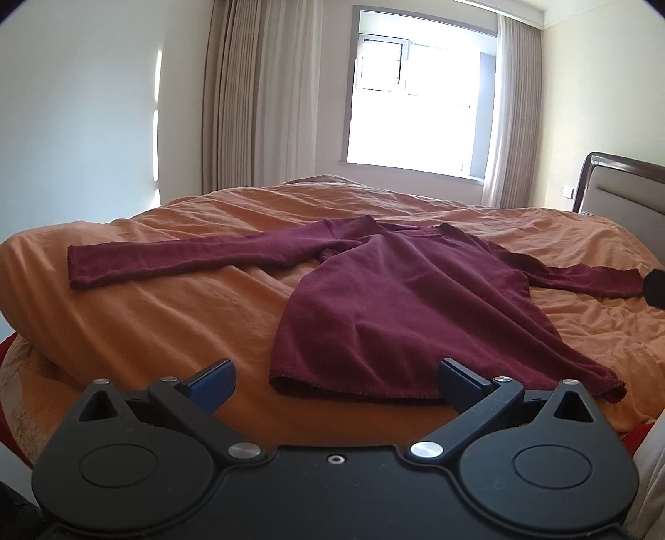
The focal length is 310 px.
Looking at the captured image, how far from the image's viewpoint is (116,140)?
1427 millimetres

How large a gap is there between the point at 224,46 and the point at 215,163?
122.5 centimetres

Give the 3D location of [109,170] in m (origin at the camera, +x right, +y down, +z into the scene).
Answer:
(-1.435, -0.722, 1.431)

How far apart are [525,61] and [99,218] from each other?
3.834 meters

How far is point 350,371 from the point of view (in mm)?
250

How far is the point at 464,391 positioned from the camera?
11.3cm

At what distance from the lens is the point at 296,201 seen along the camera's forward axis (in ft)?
2.529

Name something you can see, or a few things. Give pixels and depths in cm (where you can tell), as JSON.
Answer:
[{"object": "headboard", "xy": [623, 187]}, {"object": "window", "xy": [415, 104]}, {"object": "bed", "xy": [166, 315], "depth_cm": 28.1}]

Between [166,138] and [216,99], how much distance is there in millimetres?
765

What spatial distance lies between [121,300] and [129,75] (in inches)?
82.45

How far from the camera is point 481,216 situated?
92.6 cm

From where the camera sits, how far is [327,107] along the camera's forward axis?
101.12 inches

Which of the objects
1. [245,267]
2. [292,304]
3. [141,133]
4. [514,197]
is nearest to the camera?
[292,304]

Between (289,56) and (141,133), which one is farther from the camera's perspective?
(289,56)

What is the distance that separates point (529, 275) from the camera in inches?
20.24

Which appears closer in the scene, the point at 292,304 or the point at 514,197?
the point at 292,304

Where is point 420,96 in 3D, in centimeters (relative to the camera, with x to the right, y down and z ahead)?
(91.8, -218.1, 300.2)

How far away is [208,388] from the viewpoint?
0.111 metres
